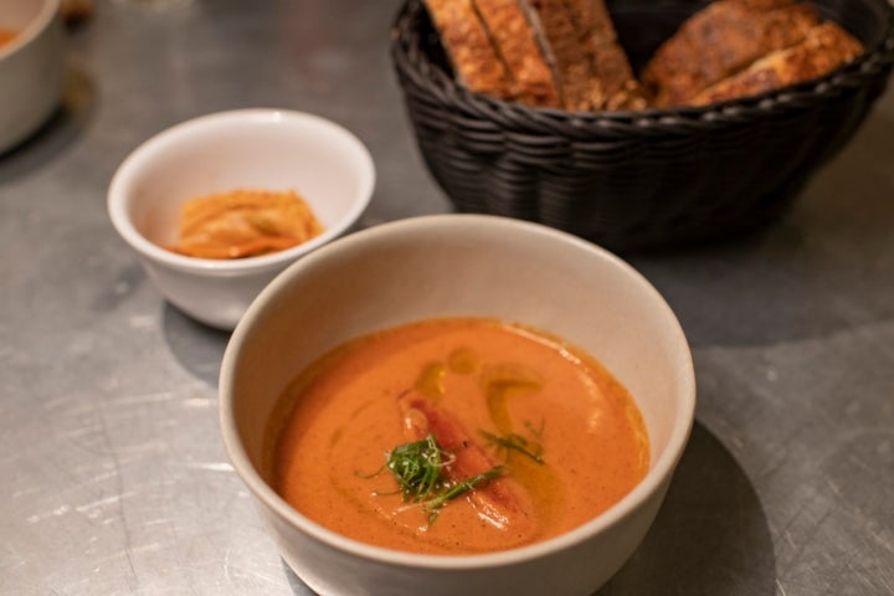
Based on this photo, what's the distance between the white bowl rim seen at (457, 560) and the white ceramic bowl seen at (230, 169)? 9.8 in
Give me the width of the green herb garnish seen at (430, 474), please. 1.0 in
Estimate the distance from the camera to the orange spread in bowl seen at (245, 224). 21.6 in
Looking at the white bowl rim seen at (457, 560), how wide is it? 5.2 in
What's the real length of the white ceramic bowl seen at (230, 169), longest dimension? 4.0 in
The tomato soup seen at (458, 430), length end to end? 4.7 in
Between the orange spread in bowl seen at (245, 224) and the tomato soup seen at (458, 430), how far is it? 5.2 in
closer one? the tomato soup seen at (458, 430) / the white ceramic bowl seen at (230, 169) the tomato soup
